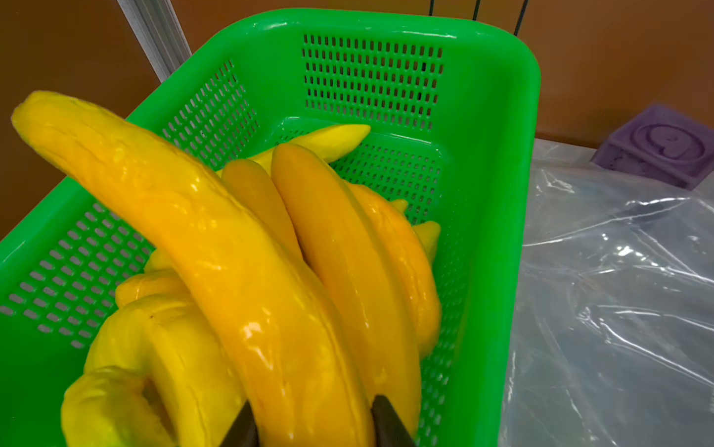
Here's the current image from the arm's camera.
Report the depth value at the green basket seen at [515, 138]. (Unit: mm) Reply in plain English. Looking through the camera, the green basket seen at [515, 138] is about 203 millimetres away.
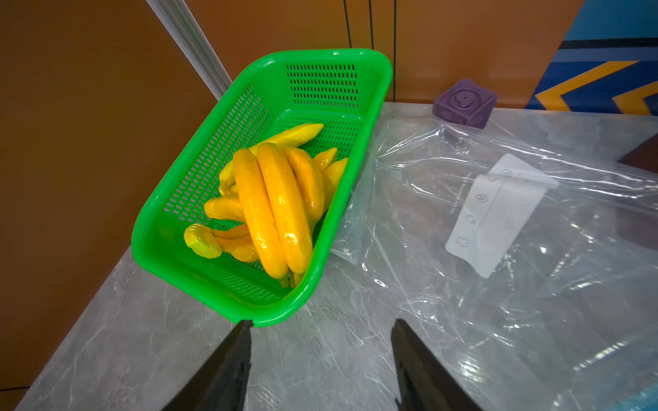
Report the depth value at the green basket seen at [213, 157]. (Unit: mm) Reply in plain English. Looking through the camera, the green basket seen at [213, 157] is about 383 millimetres away.
